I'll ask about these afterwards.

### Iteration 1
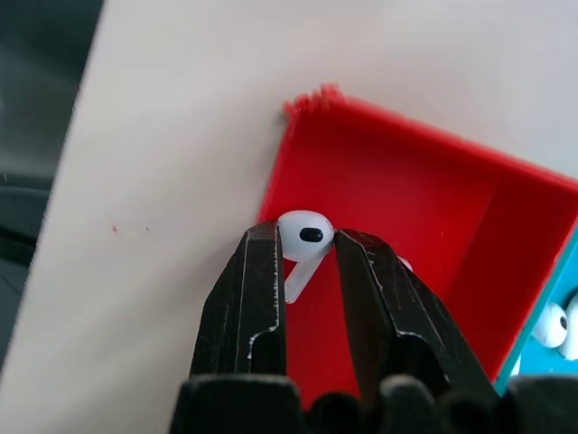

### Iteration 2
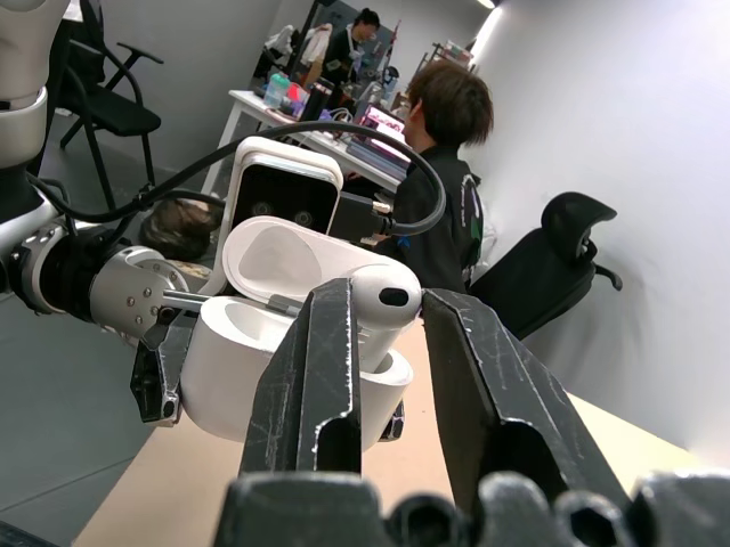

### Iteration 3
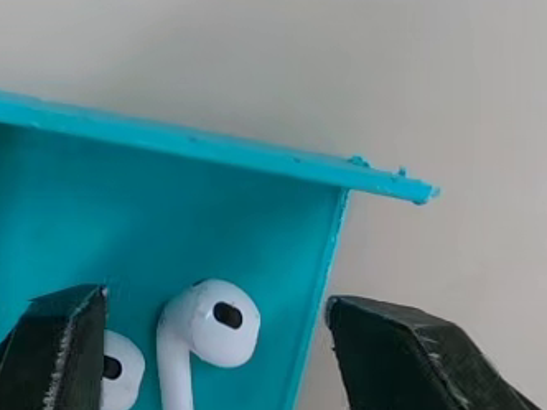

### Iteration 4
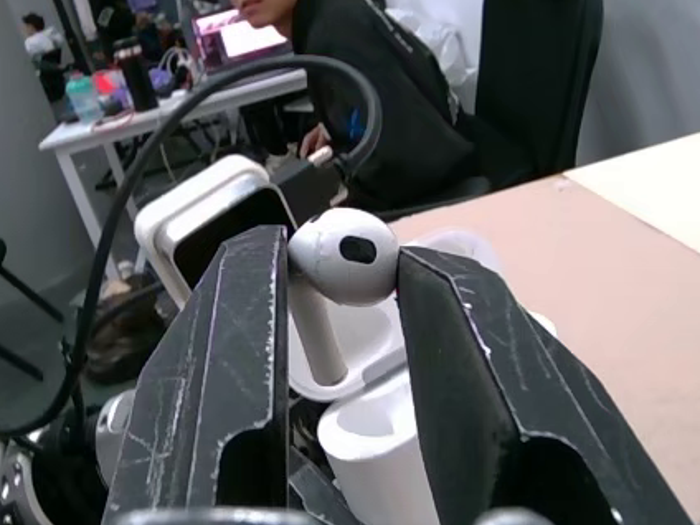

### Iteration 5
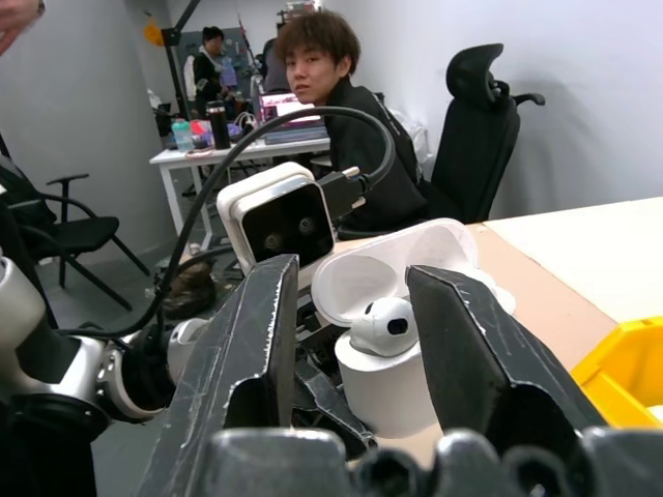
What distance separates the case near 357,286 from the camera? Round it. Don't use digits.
Eighteen centimetres.
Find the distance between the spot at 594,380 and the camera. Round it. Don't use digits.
Thirty centimetres.
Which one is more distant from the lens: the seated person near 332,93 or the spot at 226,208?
The seated person near 332,93.
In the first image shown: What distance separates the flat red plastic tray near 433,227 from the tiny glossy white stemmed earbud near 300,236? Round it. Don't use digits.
Four centimetres.
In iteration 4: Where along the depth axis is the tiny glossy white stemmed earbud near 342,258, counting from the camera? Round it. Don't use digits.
Ten centimetres.
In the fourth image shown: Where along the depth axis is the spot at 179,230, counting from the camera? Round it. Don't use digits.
Twenty centimetres.
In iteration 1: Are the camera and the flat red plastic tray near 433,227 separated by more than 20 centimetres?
No.
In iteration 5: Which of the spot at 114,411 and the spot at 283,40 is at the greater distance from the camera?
The spot at 283,40.
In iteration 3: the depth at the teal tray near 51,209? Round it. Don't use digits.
Eleven centimetres.
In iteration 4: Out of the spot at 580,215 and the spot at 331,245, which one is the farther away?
The spot at 580,215.
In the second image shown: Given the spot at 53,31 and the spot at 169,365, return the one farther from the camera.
The spot at 53,31.
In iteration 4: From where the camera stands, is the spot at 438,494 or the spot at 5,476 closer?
The spot at 438,494.
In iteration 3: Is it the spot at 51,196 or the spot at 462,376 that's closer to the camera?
The spot at 462,376.
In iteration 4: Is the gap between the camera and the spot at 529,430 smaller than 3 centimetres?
No.
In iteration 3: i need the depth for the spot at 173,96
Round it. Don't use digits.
Eleven centimetres.
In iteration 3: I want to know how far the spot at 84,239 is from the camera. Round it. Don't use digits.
Eleven centimetres.
